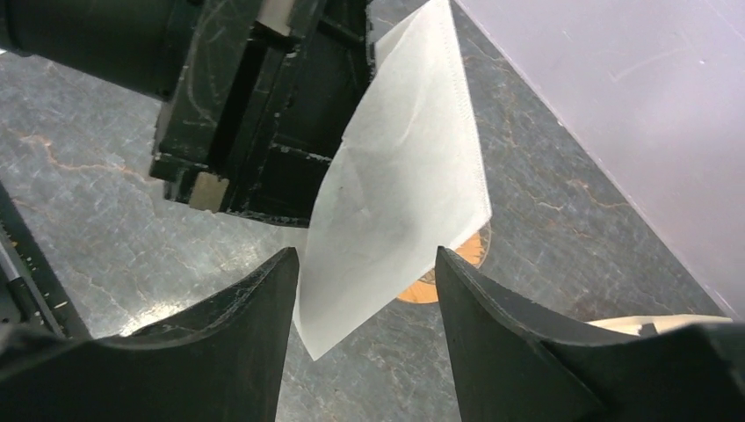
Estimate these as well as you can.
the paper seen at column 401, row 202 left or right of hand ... right
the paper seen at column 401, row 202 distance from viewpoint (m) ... 0.154
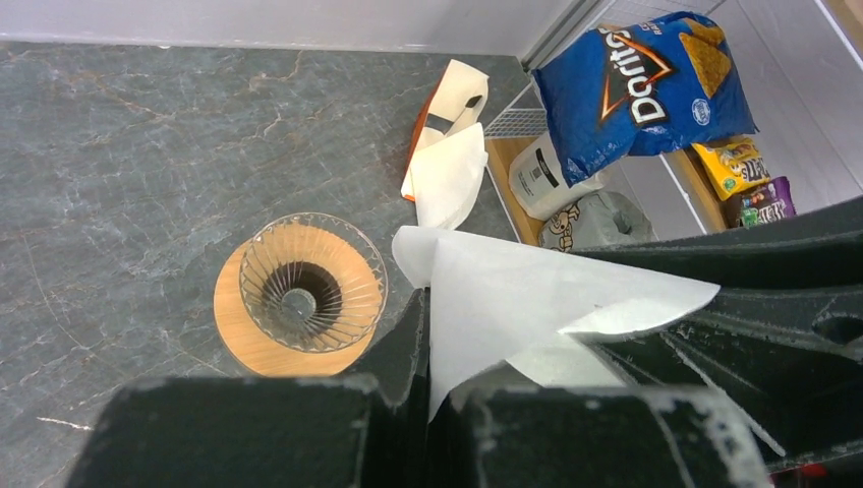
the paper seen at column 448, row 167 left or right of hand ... right
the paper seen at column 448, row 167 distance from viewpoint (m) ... 0.565
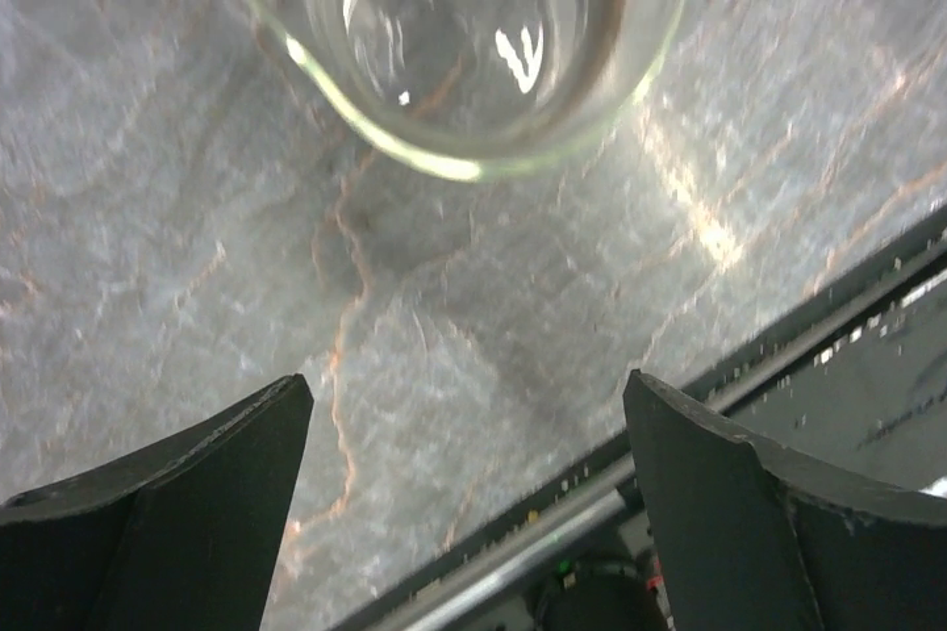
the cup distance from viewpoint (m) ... 0.226
